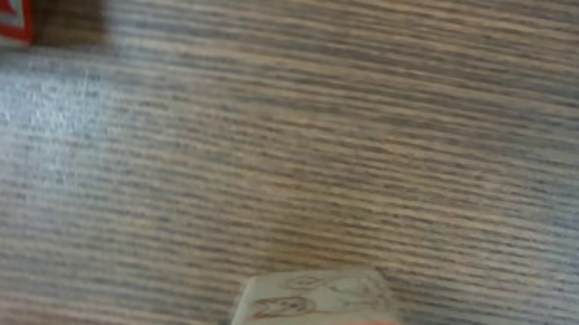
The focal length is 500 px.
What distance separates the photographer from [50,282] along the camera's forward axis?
0.114 m

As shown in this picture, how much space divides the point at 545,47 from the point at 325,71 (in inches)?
1.85

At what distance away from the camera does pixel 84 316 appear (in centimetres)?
11.4

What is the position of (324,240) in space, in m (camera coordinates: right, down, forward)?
(0.008, 0.017, 0.110)

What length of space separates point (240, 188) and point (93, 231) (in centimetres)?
3.4

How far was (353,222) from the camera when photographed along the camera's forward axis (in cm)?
10.9

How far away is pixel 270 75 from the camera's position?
4.21 inches

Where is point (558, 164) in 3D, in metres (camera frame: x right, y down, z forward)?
(0.058, 0.000, 0.105)

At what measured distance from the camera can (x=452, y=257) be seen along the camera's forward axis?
0.108m

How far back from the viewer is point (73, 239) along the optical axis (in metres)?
0.113

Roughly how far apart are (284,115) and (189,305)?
0.047m

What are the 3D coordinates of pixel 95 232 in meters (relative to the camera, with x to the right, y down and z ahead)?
(-0.042, 0.015, 0.112)

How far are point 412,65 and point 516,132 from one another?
0.027 metres

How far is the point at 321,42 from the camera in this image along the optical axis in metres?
0.106

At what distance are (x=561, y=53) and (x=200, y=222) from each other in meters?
0.085

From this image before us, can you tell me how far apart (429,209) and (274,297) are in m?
0.039

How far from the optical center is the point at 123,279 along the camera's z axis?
0.371 ft

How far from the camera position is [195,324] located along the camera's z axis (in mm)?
113
